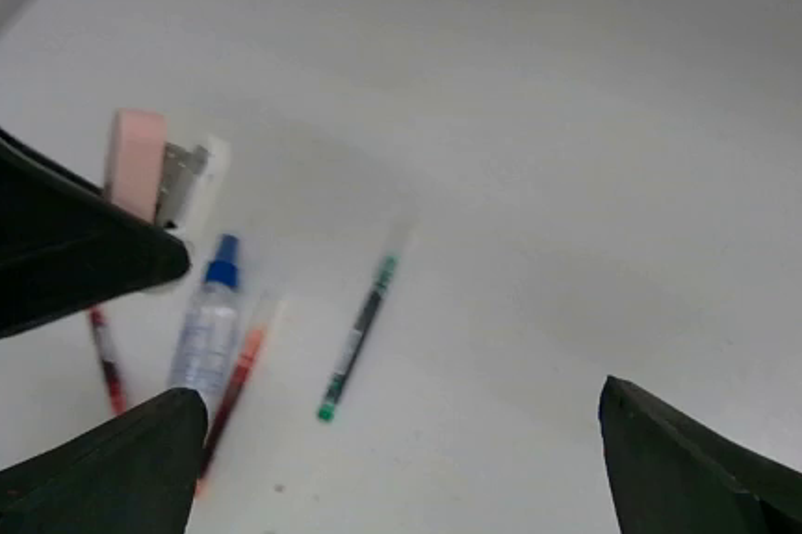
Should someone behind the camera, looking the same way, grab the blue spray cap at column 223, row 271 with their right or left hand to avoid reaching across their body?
Left.
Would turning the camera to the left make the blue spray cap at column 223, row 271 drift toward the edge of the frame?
No.
